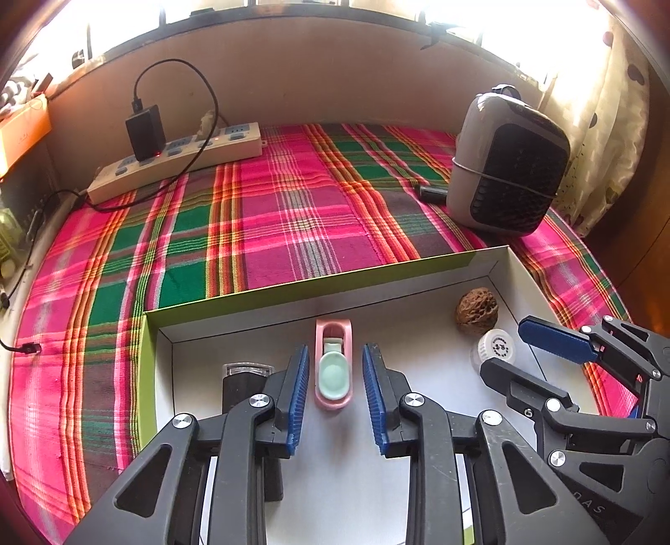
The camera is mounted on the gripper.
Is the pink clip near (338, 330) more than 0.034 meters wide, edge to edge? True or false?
false
